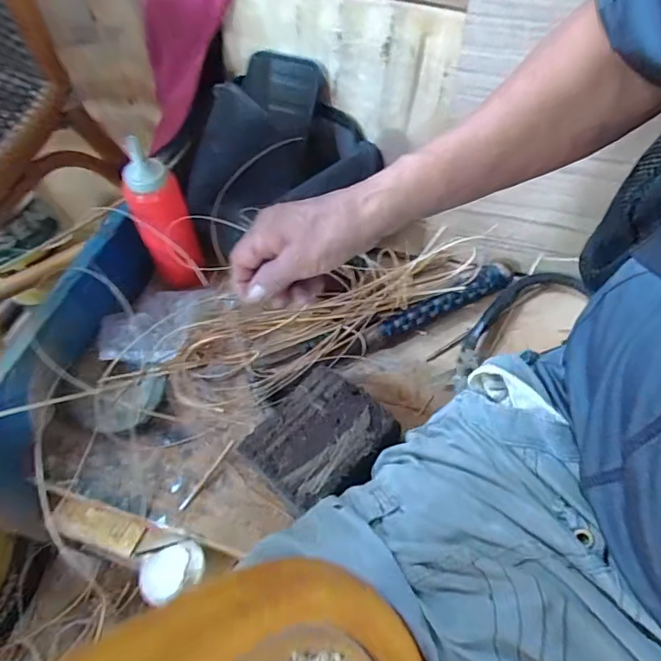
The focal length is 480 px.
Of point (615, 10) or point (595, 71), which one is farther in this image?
point (595, 71)

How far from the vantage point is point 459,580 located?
280 mm

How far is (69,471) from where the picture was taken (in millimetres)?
439

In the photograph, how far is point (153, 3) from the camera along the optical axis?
19.16 inches

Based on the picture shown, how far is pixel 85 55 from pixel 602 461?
2.668 feet

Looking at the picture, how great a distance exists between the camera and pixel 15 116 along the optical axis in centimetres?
53.0

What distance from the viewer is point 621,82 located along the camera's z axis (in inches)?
11.80

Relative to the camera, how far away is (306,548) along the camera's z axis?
306 mm

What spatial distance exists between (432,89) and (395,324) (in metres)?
0.252

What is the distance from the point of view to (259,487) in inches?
16.77

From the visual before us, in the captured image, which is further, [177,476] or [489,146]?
[177,476]

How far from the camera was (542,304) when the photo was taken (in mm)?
535

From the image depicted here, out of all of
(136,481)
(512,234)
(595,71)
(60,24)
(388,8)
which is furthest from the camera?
(60,24)

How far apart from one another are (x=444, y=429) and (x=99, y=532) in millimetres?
356

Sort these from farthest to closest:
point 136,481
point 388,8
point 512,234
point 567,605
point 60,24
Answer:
point 60,24 > point 512,234 > point 388,8 > point 136,481 > point 567,605

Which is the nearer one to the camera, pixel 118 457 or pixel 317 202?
pixel 317 202

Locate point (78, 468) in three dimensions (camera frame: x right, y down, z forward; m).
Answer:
(-0.230, 0.126, 0.439)

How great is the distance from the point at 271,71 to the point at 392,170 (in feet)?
0.921

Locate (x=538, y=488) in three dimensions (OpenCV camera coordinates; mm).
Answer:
(126, 96, 292)

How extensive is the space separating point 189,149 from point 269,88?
11.0 centimetres

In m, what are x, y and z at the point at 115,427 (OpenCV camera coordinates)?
(-0.200, 0.091, 0.448)

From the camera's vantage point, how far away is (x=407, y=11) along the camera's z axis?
471 millimetres

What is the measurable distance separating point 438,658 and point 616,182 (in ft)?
1.430
